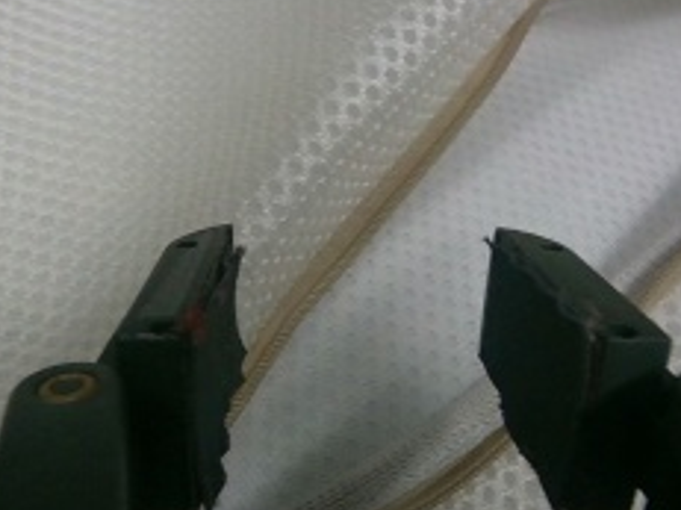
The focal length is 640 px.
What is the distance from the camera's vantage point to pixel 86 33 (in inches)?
6.76

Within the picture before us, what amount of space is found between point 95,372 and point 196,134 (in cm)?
11.0

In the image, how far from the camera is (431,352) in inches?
6.08

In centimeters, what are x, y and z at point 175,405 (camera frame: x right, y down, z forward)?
(-2.0, 1.8, 7.7)

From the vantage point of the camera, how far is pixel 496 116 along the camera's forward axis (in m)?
0.18

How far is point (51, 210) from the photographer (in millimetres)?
153

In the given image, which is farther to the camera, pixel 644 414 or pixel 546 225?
pixel 546 225

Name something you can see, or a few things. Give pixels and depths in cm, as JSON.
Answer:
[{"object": "beige hem", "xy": [387, 184], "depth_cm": 16.3}]

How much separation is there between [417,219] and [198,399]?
0.10 meters

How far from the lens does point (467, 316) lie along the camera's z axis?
0.16 m

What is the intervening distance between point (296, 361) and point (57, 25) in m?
0.11

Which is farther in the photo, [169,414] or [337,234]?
[337,234]

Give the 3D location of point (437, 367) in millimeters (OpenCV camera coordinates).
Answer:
(23, 27, 153)

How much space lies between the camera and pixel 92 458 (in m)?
0.06

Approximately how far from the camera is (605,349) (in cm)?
7.5

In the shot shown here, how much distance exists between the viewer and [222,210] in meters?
0.16

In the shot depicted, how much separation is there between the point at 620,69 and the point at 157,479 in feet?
0.60
